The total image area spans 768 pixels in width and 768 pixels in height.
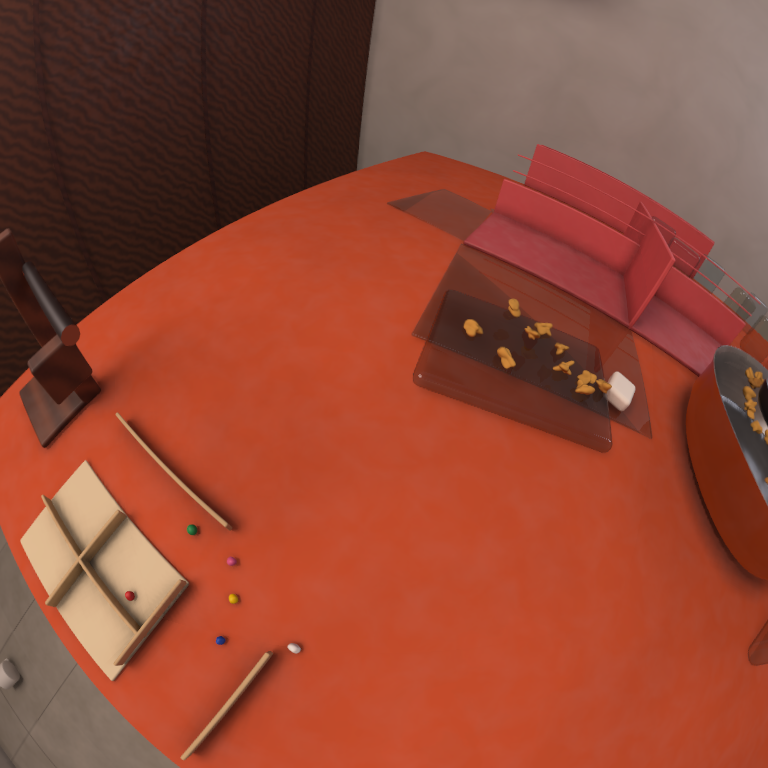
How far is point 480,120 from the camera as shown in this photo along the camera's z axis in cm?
142.6

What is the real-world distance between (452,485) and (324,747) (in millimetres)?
316

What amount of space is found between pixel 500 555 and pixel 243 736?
1.071 ft

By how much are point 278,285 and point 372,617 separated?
514 mm

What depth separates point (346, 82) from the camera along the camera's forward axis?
55.48 inches

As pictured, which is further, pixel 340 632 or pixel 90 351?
pixel 90 351

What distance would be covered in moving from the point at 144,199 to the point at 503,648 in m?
1.550

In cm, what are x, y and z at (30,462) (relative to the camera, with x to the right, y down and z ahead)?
(-50.0, 11.1, 28.9)

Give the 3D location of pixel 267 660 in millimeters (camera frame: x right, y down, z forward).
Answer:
(-104, 247, 223)

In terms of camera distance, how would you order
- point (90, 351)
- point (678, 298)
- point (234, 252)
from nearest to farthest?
point (90, 351) → point (234, 252) → point (678, 298)

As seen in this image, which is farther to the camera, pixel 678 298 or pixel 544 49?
pixel 544 49

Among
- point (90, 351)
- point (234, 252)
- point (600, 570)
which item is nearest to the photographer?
point (600, 570)

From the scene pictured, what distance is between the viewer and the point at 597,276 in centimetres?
73.3

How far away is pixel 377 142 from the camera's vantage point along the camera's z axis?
1.804m

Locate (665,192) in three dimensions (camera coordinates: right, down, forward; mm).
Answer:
(1438, -978, 1132)

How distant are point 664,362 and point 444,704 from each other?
753mm

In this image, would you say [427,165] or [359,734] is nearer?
[359,734]

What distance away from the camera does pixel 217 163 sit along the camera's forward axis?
1128mm

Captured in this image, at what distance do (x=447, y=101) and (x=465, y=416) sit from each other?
190.8 centimetres

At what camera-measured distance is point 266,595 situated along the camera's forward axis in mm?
273

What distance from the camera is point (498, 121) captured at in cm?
138.3

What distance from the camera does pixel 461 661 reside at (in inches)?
9.81

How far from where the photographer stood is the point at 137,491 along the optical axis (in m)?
0.310
